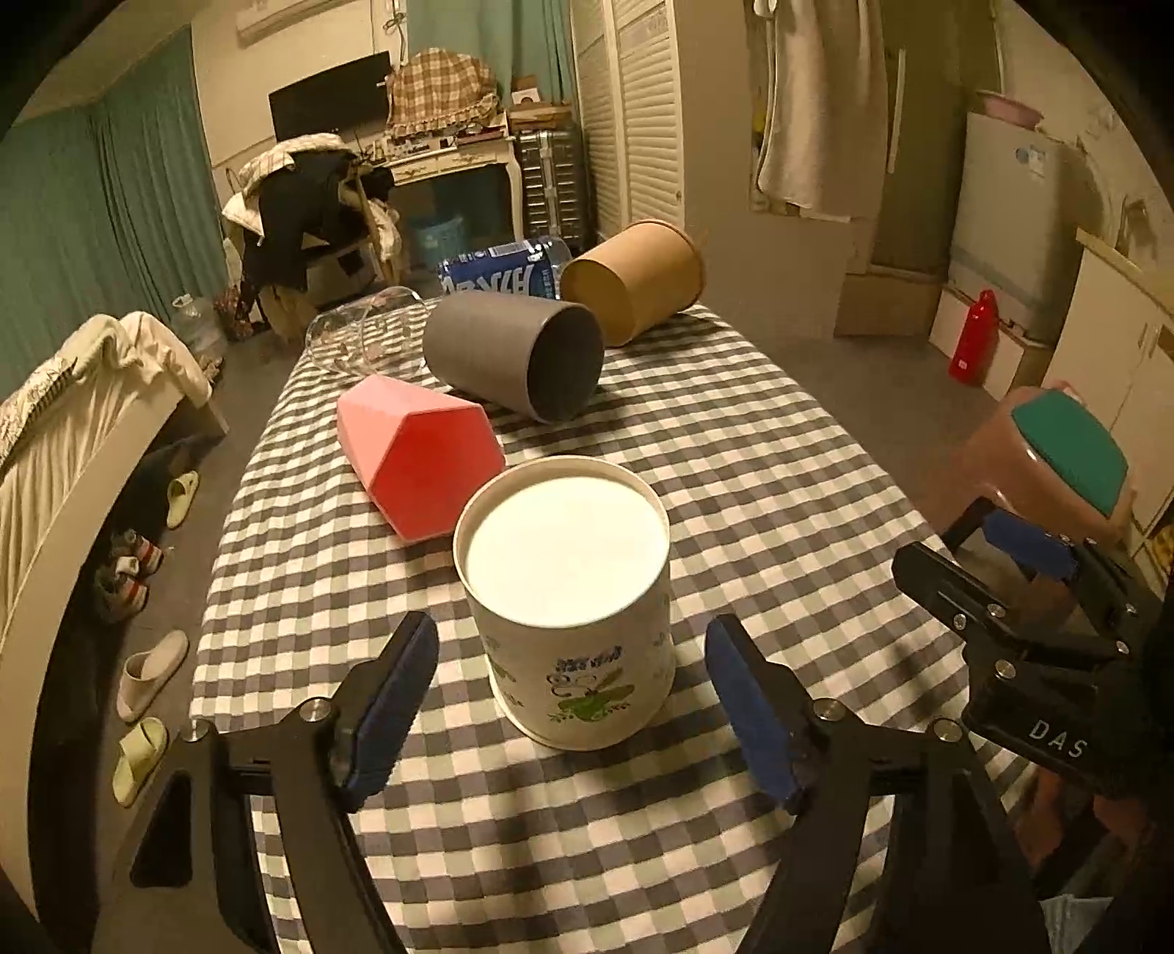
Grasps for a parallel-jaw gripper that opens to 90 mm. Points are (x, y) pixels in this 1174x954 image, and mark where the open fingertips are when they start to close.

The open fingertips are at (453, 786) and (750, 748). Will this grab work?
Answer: No

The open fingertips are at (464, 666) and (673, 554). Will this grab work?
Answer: Yes

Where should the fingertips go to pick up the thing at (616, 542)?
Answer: [[448, 629], [698, 587]]

